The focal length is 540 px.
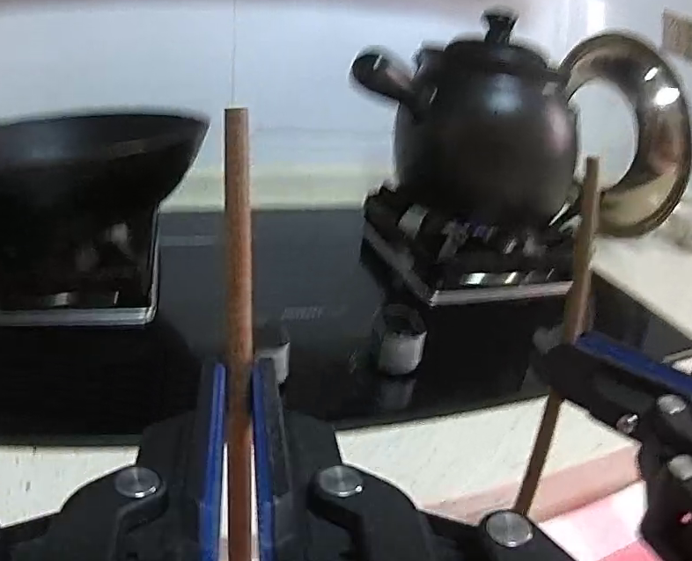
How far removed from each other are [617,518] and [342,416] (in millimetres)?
273

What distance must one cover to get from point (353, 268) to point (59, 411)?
343mm

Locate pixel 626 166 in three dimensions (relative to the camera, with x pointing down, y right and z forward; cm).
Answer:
(-15.6, 42.0, 71.5)

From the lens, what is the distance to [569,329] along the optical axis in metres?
0.17

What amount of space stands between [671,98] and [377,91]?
45.9 cm

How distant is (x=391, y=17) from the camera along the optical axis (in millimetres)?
761

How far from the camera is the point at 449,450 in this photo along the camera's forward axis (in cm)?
34.3

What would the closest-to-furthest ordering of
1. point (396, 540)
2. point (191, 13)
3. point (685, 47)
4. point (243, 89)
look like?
1. point (396, 540)
2. point (191, 13)
3. point (243, 89)
4. point (685, 47)

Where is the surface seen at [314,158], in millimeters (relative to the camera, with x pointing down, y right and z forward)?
(-186, -45, 818)

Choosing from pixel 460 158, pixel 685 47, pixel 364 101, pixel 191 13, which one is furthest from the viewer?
pixel 685 47

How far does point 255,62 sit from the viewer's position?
728 millimetres

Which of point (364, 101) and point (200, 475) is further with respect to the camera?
point (364, 101)

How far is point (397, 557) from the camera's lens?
6.6cm

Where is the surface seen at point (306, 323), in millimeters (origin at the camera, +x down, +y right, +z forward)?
(37, -33, 467)

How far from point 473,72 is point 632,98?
0.34 metres

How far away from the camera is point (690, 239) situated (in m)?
0.77

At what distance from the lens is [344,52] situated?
76.3cm

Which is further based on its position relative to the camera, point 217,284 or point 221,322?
point 217,284

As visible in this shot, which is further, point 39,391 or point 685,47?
point 685,47

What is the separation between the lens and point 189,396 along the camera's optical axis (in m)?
0.36

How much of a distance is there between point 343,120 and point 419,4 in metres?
0.23

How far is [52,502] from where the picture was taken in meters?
0.25

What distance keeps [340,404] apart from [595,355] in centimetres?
24.2
